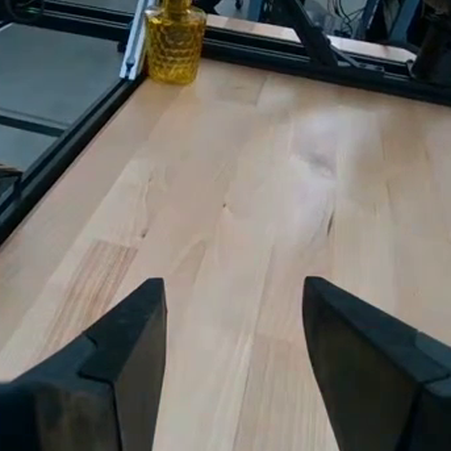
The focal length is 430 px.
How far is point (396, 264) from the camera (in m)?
0.325
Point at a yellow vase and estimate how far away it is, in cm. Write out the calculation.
Pixel: (174, 17)
Edges: (146, 38), (201, 38)
Apparent size = 201 - 146 = 55 px
True size: about 6.6 cm
Depth = focal length * true size / apparent size = 430 * 6.6 / 55 = 51.6 cm
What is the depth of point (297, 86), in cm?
55.1
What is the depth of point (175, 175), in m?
0.387
